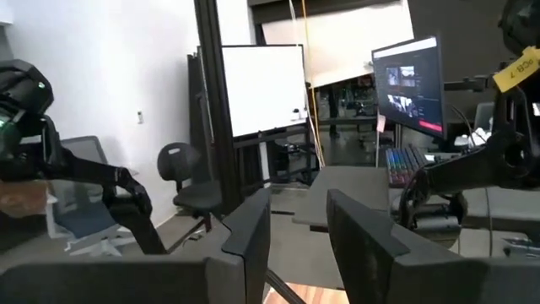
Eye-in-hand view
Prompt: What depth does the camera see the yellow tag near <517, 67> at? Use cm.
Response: 20 cm.

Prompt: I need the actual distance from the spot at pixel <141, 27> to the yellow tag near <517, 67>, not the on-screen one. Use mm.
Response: Around 3013 mm, point to point.

